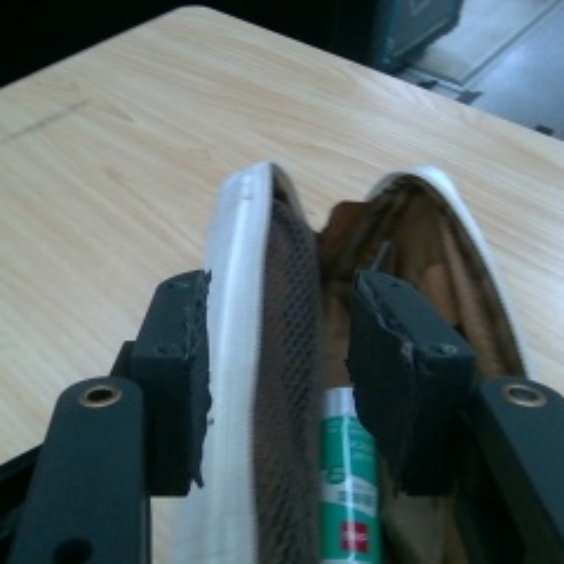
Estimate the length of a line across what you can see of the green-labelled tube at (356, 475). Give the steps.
Actual span ≈ 2.1 cm
Edge pixels: (323, 475), (377, 475)
Span in pixels = 377 - 323 = 54 px
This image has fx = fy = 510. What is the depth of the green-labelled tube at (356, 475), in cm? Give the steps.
Distance = focal length × actual span / span in pixels = 510 × 2.1 / 54 = 19.8 cm
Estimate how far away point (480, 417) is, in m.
0.068
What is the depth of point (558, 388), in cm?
25.2
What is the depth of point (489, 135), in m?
0.389
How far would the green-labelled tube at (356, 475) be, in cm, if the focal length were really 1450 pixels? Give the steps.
Distance = focal length × actual span / span in pixels = 1450 × 2.1 / 54 = 56.4 cm
